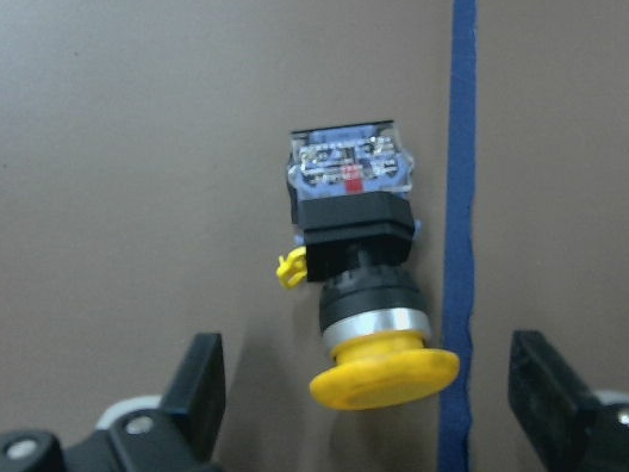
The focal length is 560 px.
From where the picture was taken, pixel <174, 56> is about 0.217m away.
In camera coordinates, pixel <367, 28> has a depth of 0.222m.
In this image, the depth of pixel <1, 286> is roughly 0.178m.
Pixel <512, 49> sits 0.216m from the camera.
